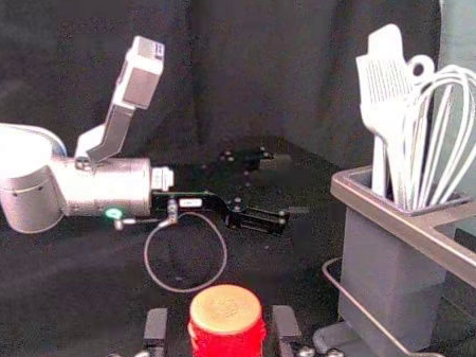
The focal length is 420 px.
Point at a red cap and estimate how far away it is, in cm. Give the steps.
Position in the image: (226, 327)
Edge pixels: (188, 331), (264, 331)
Size in pixels = 264 - 188 = 76 px
Physical size: about 3.1 cm
Distance from the camera = focal length * physical size / size in pixels = 420 * 3.1 / 76 = 17.1 cm
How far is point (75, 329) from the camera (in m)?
0.402
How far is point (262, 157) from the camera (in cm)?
44.3
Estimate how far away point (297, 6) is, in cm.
80.0
